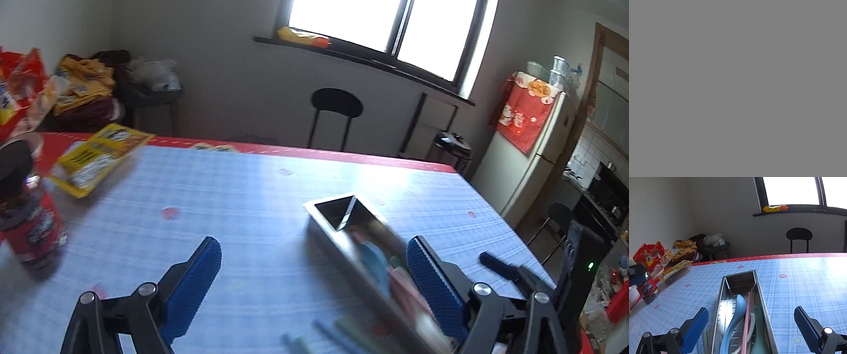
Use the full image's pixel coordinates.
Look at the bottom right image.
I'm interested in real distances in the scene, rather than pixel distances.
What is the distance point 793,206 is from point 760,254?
0.679 meters

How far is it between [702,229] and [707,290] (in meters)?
1.188

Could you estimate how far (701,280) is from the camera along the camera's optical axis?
0.432m

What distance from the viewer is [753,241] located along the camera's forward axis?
120.8cm

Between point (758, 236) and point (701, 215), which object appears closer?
point (758, 236)

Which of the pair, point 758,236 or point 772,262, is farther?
point 758,236

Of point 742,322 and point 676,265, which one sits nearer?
point 742,322

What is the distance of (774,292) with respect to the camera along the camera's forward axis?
0.267 m

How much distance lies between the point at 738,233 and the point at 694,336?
4.018ft

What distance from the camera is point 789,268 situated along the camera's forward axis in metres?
0.352

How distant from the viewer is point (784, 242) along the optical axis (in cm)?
109.8

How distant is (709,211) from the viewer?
4.025ft

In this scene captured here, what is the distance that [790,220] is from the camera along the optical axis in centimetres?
98.6

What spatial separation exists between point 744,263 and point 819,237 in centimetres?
99.8

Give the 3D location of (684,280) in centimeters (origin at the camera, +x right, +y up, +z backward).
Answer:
(-24.8, -6.3, -47.4)

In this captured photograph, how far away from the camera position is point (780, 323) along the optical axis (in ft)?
0.587

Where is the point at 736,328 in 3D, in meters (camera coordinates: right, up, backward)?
(-0.005, -0.116, -0.186)
